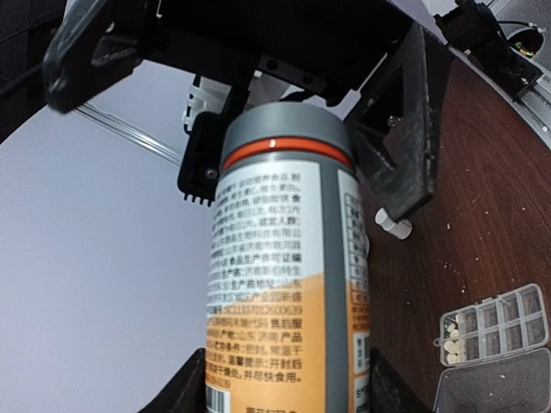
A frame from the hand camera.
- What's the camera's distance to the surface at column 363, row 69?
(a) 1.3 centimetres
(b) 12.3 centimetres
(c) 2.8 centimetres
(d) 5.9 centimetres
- b
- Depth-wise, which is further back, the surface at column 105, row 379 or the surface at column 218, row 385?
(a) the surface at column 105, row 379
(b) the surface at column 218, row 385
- a
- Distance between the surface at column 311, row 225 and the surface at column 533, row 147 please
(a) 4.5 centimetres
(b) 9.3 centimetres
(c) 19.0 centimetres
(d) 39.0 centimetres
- d
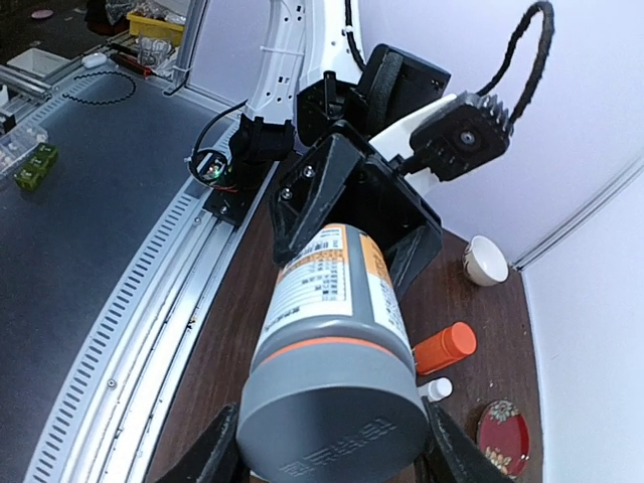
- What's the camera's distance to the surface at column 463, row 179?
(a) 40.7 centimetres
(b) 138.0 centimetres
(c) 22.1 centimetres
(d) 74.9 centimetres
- d
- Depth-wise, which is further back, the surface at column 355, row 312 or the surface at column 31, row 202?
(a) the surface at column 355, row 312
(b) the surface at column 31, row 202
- b
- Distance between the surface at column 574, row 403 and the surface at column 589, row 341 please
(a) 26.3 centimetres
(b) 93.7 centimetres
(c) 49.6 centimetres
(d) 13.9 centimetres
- d
